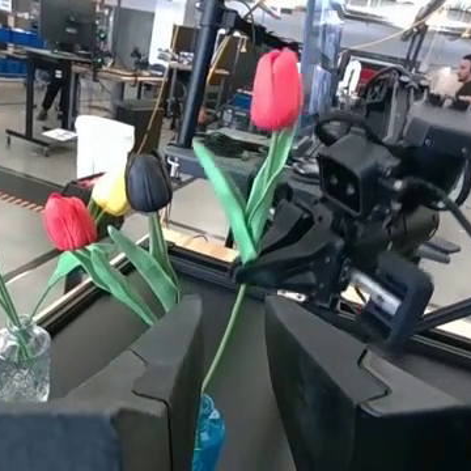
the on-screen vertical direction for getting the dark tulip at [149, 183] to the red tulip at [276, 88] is up
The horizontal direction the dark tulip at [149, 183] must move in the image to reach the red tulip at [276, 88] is right.
